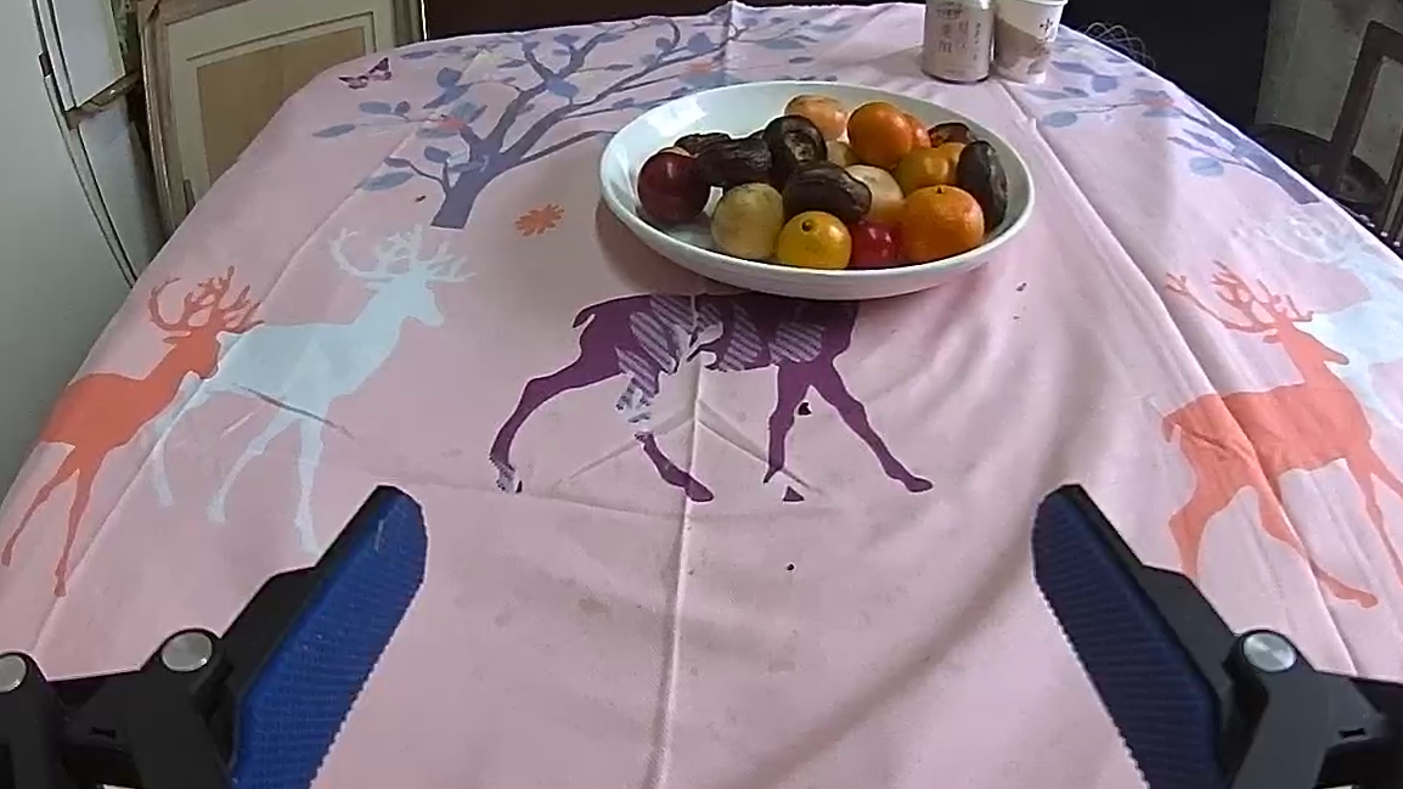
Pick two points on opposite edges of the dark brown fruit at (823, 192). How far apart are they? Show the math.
Physical size ≈ 4.4 cm
Opposite edges: (783, 189), (872, 196)
Size in pixels = sqrt((872 - 783)^2 + (196 - 189)^2) = 89 px
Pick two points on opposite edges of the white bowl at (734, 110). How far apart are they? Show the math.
Physical size ≈ 24.9 cm
Opposite edges: (600, 168), (1030, 212)
Size in pixels = sqrt((1030 - 600)^2 + (212 - 168)^2) = 432 px
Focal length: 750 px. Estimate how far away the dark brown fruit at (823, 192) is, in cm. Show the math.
Depth = focal length * physical size / size in pixels = 750 * 4.4 / 89 = 37.1 cm
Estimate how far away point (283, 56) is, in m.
1.19
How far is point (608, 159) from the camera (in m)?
0.44
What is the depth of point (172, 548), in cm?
22.9
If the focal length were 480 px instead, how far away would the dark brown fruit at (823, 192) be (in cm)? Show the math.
Depth = focal length * physical size / size in pixels = 480 * 4.4 / 89 = 23.7 cm
